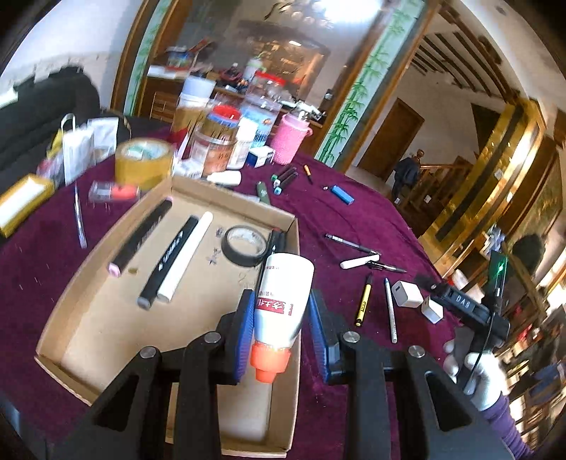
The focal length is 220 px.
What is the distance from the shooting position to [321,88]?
46.53 inches

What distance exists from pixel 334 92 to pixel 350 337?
4.870 ft

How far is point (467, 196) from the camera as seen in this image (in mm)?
1650

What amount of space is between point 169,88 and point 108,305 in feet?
4.552

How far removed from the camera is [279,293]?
0.354 feet

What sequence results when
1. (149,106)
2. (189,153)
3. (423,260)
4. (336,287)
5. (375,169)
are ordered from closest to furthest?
(336,287)
(189,153)
(423,260)
(149,106)
(375,169)

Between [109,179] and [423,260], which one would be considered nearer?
[109,179]

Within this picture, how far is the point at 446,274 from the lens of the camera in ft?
6.388

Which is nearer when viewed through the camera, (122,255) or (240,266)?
(122,255)

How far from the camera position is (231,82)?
1.027 metres

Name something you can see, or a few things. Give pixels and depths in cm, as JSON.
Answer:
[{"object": "pink-sleeved flask", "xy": [291, 138], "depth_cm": 55.3}, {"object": "yellow tape roll", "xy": [143, 164], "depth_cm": 26.9}, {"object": "open cardboard box", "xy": [105, 318], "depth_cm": 14.5}, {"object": "white marker", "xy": [186, 256], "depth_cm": 22.4}, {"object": "white glue bottle", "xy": [283, 293], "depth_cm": 10.8}, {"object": "black tape roll", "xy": [245, 245], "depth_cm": 29.2}]

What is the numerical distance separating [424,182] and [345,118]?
263.7cm

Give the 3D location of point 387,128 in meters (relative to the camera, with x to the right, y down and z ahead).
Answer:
(2.425, -2.492, 4.090)

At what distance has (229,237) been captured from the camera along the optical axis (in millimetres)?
278

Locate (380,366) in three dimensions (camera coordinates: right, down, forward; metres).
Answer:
(0.035, 0.045, 0.060)

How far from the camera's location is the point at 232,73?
1.021 metres

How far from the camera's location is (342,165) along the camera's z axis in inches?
56.78

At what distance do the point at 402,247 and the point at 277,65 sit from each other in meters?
1.307
